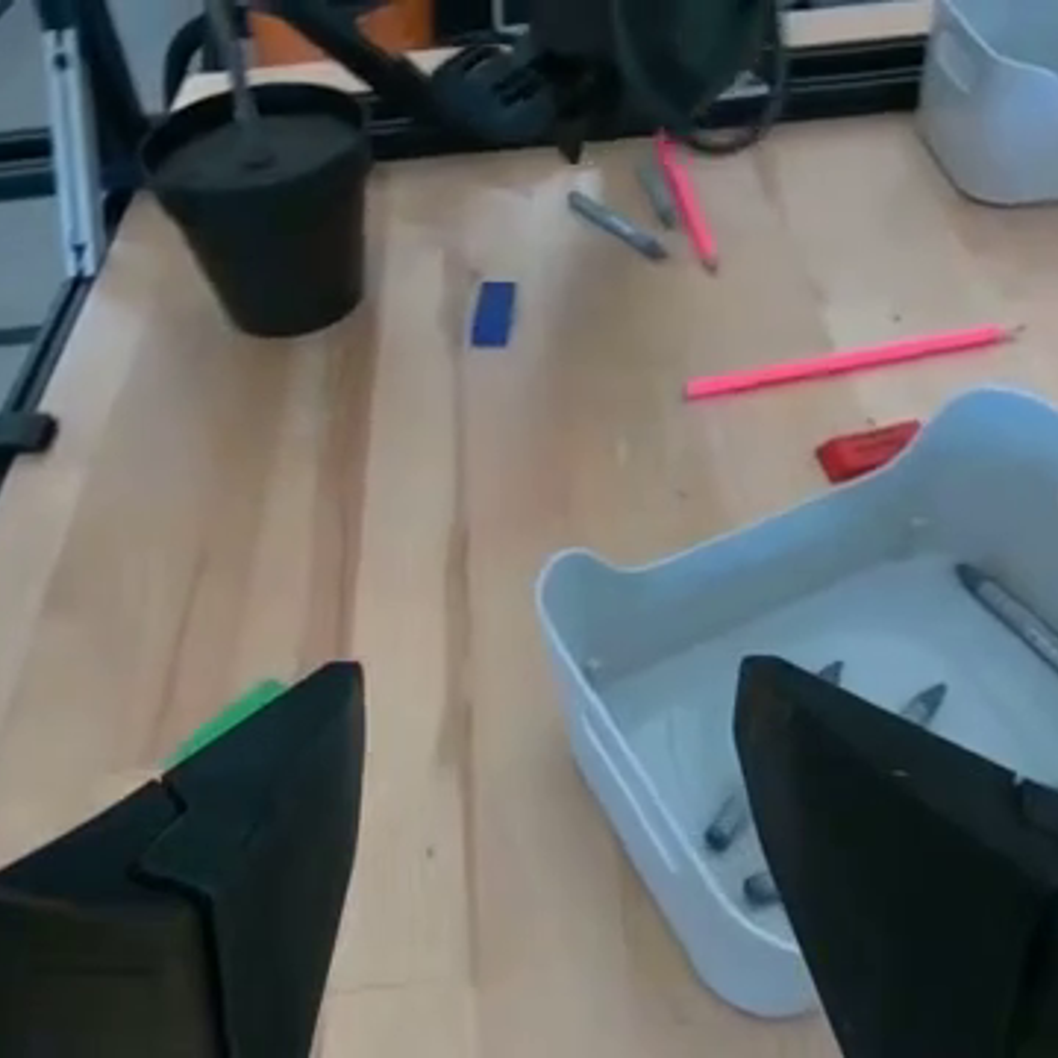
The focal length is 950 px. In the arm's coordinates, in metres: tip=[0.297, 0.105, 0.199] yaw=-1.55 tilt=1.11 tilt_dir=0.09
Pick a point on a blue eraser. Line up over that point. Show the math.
Blue eraser: pixel (495, 310)
Going straight down, the gripper lands: below the image
Error right in the image ≈ -0.019 m
Error up in the image ≈ 0.383 m
Image right, in the arm's axes = (cos(yaw), sin(yaw)) = (cos(-1.55), sin(-1.55)) = (0.021, -1.000)
Image up, in the arm's axes = (-sin(yaw), cos(yaw)) = (1.000, 0.021)
Move = error right × image right + error up × image up = -0.019 × (0.021, -1.000) + 0.383 × (1.000, 0.021) = (0.383, 0.027) m
New position = tip + move = (0.297, 0.105) + (0.383, 0.027) = (0.680, 0.132) m
Distance to move = √(0.383² + 0.027²) = 0.384 m
Lined up already (within 0.02 m)? 0.384 ≥ 0.02, so no
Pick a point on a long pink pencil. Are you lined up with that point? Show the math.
Long pink pencil: pixel (868, 357)
Going straight down, the gripper lands: below the image
Error right in the image ≈ 0.163 m
Error up in the image ≈ 0.319 m
Image right, in the arm's axes = (cos(yaw), sin(yaw)) = (cos(-1.55), sin(-1.55)) = (0.021, -1.000)
Image up, in the arm's axes = (-sin(yaw), cos(yaw)) = (1.000, 0.021)
Move = error right × image right + error up × image up = 0.163 × (0.021, -1.000) + 0.319 × (1.000, 0.021) = (0.322, -0.156) m
New position = tip + move = (0.297, 0.105) + (0.322, -0.156) = (0.619, -0.051) m
Distance to move = √(0.322² + (-0.156)²) = 0.358 m
Lined up (within 0.02 m)? 0.358 ≥ 0.02, so no
